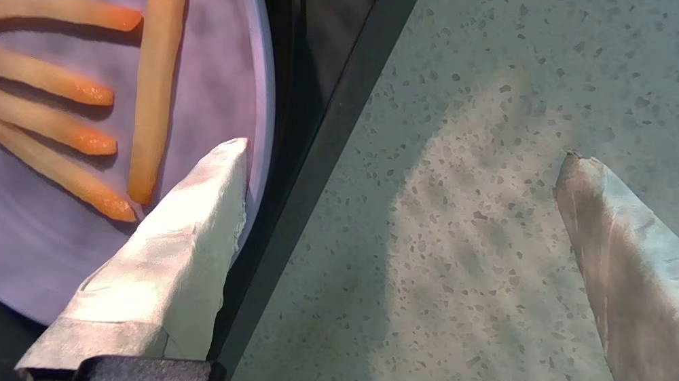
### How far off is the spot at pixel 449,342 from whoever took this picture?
20.8 cm.

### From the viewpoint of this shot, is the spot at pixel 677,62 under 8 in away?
Yep.

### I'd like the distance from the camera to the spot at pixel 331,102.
13.5 cm.

